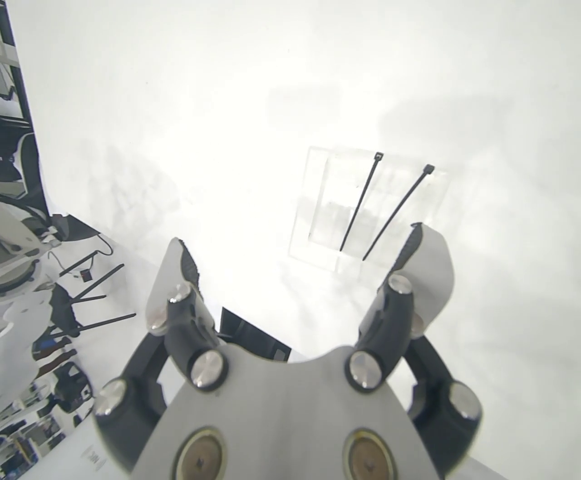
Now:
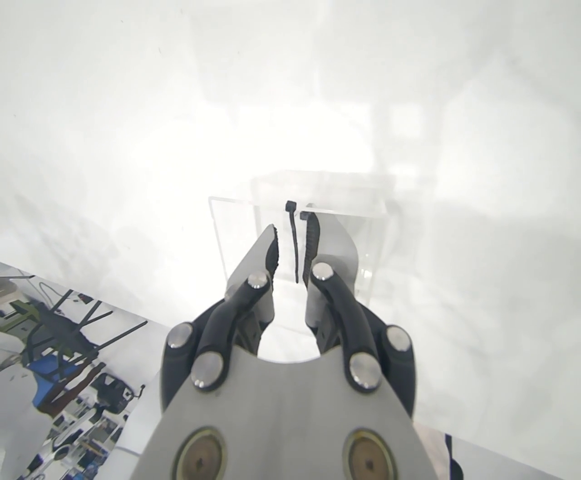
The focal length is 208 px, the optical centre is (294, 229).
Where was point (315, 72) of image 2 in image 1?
[406, 78]
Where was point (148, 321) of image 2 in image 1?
[137, 312]
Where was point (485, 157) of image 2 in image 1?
[526, 154]
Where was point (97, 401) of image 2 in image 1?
[53, 391]
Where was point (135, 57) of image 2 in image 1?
[270, 52]
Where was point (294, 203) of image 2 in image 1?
[381, 155]
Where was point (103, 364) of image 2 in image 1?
[74, 352]
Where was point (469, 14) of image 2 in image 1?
[524, 55]
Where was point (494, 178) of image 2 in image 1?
[532, 172]
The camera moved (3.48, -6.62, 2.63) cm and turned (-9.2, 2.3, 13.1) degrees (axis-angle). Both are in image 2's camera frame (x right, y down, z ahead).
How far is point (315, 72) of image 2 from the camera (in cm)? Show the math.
Same point in image 1: (406, 78)
Lens distortion: small
With the camera's turn undone = (406, 78) rotated by (9.2, -2.3, -13.1) degrees = (366, -2)
Shift in y = -2 - 72 = -74 px
Pixels from centre = -2 - 229 = -231 px
Depth = (focal length * move down - pixels from centre * move ahead) / shift = (208 * (-6.62) - (-231) * 2.63) / (-74) = (-1376.96 - (-607.53)) / (-74) = -769.43 / (-74) = 10.4 cm
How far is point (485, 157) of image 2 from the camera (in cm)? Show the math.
Same point in image 1: (526, 154)
Lens distortion: small
With the camera's turn undone = (526, 154) rotated by (9.2, -2.3, -13.1) degrees = (501, 64)
Shift in y = 64 - 157 = -93 px
Pixels from centre = 64 - 229 = -165 px
Depth = (focal length * move down - pixels from centre * move ahead) / shift = (208 * (-6.62) - (-165) * 2.63) / (-93) = (-1376.96 - (-433.95)) / (-93) = -943.01 / (-93) = 10.1 cm
